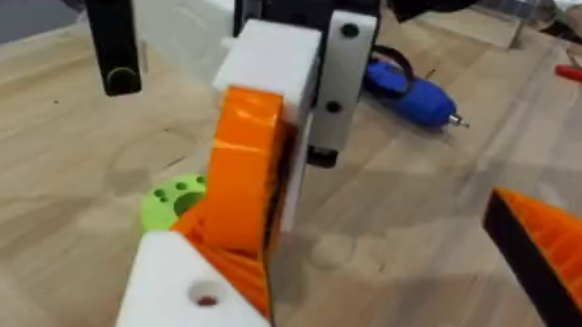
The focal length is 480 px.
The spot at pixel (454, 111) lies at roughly 549 mm from the camera.
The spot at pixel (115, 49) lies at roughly 311 mm from the camera.
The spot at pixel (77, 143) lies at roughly 450 mm from the camera.
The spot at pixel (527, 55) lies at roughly 796 mm from the camera.
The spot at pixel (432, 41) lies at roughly 791 mm from the camera.
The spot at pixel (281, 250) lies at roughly 381 mm from the camera.
